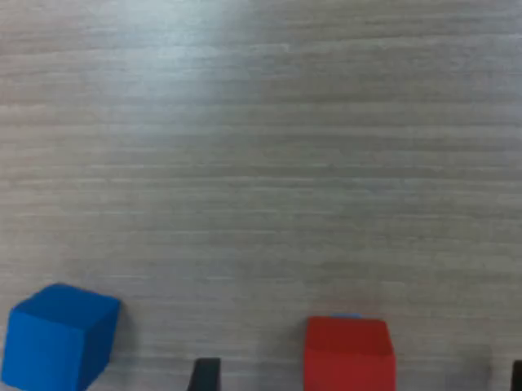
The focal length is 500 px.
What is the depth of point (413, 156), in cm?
15.5
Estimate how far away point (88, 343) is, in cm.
15.3
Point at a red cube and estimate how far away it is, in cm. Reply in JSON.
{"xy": [348, 352], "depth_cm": 14.1}
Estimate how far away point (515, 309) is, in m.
0.157
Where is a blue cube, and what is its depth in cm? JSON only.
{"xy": [60, 330], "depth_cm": 15.0}
